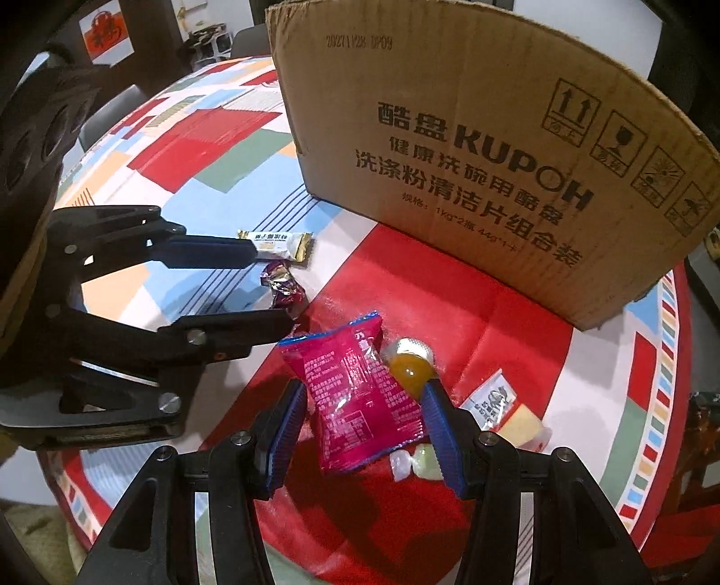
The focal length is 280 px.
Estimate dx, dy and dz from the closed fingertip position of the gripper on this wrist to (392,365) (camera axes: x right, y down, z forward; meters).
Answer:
(0.013, -0.009, 0.008)

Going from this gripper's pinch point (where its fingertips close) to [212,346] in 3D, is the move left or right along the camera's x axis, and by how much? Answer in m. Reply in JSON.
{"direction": "left", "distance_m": 0.056}

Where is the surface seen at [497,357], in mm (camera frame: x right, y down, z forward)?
(77, 28, 147)

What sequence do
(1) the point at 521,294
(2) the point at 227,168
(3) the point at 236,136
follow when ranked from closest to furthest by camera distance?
(1) the point at 521,294 → (2) the point at 227,168 → (3) the point at 236,136

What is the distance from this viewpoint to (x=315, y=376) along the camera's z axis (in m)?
0.121

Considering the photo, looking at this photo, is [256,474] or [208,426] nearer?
[256,474]

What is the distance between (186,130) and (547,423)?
1.806ft

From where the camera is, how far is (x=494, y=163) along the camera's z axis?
98 millimetres

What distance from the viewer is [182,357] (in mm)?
77

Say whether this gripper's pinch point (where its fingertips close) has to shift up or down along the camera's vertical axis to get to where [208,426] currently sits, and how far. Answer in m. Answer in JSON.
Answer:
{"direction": "down", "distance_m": 0.032}

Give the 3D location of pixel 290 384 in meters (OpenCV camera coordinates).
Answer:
(-0.031, 0.031, 0.110)

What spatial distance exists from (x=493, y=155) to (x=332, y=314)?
12.0 centimetres

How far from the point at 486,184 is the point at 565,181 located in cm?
3.9

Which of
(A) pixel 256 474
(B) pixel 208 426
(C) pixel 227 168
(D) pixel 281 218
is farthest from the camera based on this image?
(C) pixel 227 168

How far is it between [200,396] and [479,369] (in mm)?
166

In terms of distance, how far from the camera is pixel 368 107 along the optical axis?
106 millimetres

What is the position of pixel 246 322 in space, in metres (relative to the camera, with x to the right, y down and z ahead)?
(-0.047, 0.005, 0.104)

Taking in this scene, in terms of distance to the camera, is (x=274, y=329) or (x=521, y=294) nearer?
(x=274, y=329)

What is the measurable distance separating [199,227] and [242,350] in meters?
0.162

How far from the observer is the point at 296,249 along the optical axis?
17.4 cm

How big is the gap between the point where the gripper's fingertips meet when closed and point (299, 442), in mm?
49

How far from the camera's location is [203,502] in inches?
4.55

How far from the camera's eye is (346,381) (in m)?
0.117

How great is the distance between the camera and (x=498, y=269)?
0.508ft

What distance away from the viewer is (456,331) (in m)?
0.155

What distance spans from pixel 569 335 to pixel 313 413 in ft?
0.552
